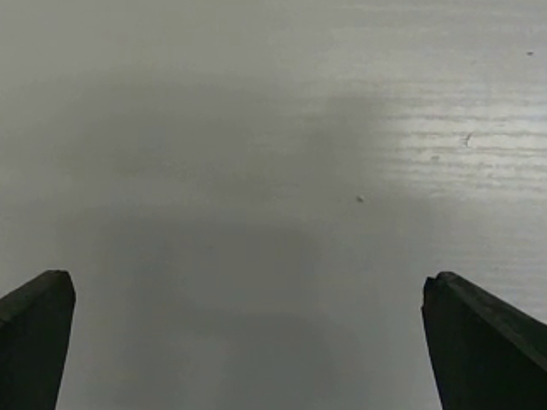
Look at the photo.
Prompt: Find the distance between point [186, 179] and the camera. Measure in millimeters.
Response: 236 mm.

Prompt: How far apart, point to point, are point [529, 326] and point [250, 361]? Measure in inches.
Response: 5.7 in.

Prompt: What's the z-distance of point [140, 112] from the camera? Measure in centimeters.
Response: 23.6 cm.

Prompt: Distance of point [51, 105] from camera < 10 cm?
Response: Nope.

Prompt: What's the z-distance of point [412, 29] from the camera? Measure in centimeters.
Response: 22.3 cm.

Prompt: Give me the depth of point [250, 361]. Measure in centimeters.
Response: 23.9 cm.

